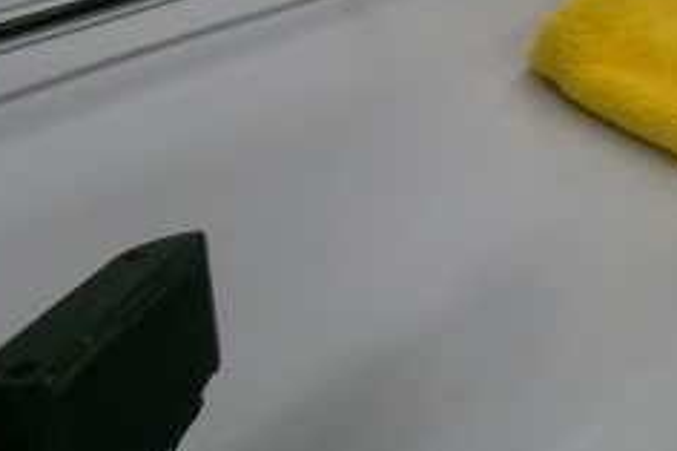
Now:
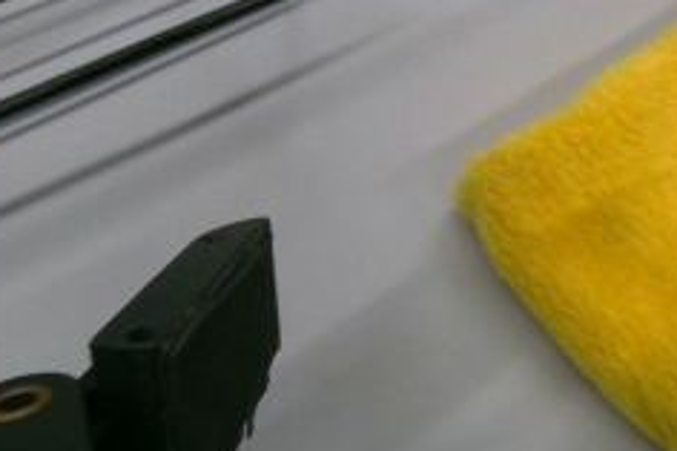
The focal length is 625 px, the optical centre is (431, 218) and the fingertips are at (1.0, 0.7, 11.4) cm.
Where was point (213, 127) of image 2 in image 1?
[317, 5]
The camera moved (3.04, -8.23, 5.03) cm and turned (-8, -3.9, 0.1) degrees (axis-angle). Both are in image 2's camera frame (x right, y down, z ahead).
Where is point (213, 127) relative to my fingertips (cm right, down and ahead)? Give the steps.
Match in image 1: (317, 5)
Lens distortion: small
Corrected for the turn = (317, 5) rotated by (8, 3.9, -0.1) degrees = (355, -95)
Parallax in y = -95 - 127 = -222 px
Pixels from centre = -95 - 218 = -313 px
Depth = (focal length × move down - pixels from centre × move ahead) / parallax = (625 × (-8.23) - (-313) × 5.03) / (-222) = (-5143.75 - (-1574.39)) / (-222) = -3569.36 / (-222) = 16.1 cm
Right of the camera = (x - centre x) × depth / focal length = (213 - 431) × 16.1 / 625 = -5.6 cm
Down from the camera = (y - centre y) × depth / focal length = (127 - 218) × 16.1 / 625 = -2.3 cm
Offset = (right, down, depth) - fingertips = (-5.6, -2.3, 16.1) - (1.0, 0.7, 11.4) = (-6.6, -3.0, 4.7) cm
If I closed now, would that point be between the fingertips? no
